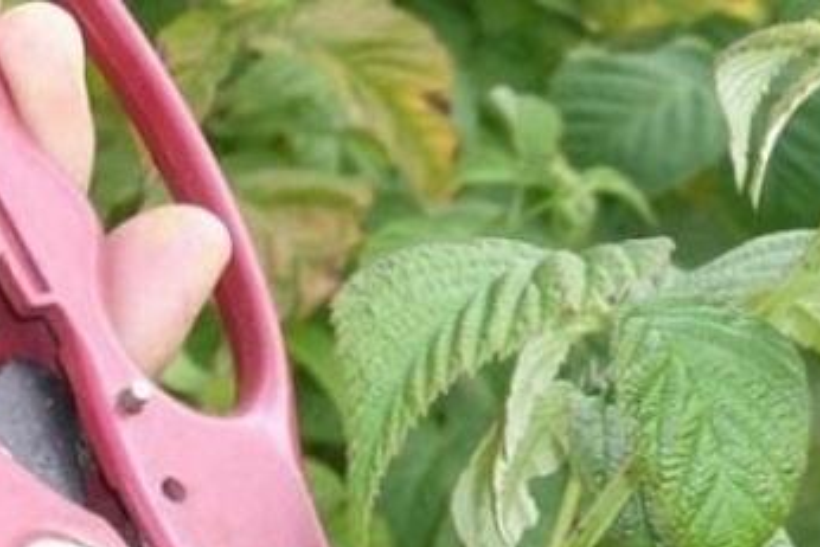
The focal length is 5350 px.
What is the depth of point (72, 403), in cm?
78.1
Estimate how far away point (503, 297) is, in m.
0.807
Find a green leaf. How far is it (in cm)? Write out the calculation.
Location: (458, 327)
Edge pixels: (340, 394), (667, 242)
Size in the image = √((667 - 340)² + (394 - 242)²) = 361 px
Actual size ≈ 5.4 cm
Distance from the camera = focal length · actual size / size in the image = 5350 · 5.4 / 361 = 80.0 cm
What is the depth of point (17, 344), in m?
0.786
